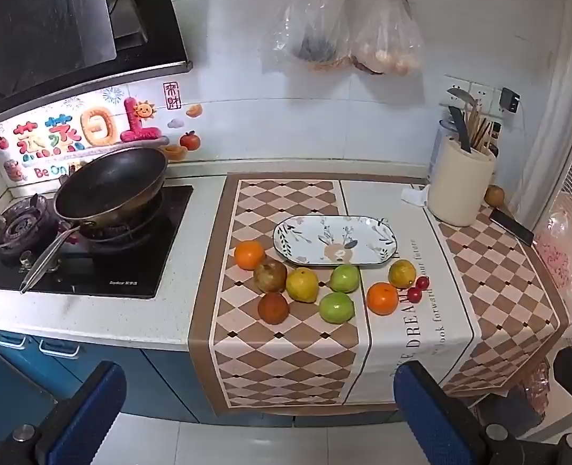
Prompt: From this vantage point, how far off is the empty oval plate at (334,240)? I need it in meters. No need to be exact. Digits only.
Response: 0.74

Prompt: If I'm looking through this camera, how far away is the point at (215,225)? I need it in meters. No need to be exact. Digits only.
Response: 0.79

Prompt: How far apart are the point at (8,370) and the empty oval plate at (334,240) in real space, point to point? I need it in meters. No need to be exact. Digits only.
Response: 1.17

